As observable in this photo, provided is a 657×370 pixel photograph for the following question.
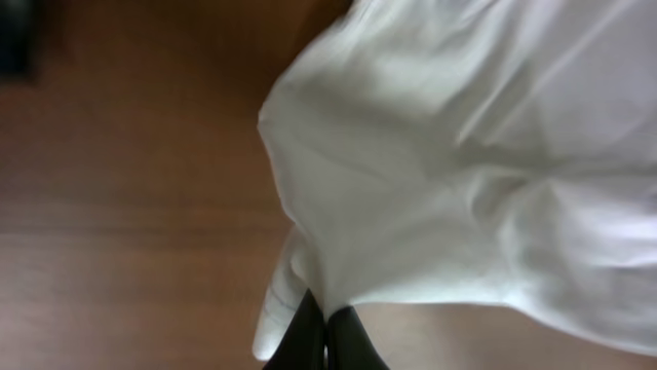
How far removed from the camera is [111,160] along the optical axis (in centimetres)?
21.9

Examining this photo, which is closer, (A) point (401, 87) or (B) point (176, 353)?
(A) point (401, 87)

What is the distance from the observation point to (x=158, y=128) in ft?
0.724

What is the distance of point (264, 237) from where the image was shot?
0.262 m

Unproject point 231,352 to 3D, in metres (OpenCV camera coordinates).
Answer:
(-0.085, 0.144, 0.287)

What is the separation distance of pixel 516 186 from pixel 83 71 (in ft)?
1.122

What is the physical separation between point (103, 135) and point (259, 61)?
112 mm

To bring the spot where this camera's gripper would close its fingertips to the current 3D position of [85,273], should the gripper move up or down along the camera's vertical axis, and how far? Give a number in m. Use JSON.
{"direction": "down", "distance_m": 0.030}

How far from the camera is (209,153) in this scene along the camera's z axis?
0.233 meters

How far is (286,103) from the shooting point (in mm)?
236

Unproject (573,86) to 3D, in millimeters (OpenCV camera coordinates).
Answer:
(210, -85, 285)

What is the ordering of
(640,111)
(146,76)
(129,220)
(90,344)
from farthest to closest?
(640,111), (90,344), (129,220), (146,76)

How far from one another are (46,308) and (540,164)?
416 mm

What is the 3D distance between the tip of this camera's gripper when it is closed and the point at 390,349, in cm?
27.7

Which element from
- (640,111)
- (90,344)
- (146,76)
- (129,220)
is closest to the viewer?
(146,76)

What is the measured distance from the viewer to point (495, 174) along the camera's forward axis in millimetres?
292

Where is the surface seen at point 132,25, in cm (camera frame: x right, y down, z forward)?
(-12.0, -9.7, 20.0)

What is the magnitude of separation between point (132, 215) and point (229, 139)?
0.087m

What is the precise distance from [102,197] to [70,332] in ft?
0.366

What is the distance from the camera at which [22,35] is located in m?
0.170

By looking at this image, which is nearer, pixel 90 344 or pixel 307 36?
pixel 307 36

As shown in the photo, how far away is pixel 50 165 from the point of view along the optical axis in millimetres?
212

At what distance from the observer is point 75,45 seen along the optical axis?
0.196 m

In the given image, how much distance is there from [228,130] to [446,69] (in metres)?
0.167

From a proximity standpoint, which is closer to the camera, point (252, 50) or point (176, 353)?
point (252, 50)

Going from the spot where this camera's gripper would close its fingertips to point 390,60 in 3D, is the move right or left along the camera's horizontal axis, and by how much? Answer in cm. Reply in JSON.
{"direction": "right", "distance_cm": 4.5}

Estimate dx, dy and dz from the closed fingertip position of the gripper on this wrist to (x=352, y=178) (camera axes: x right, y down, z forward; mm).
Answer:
(18, -39, 163)
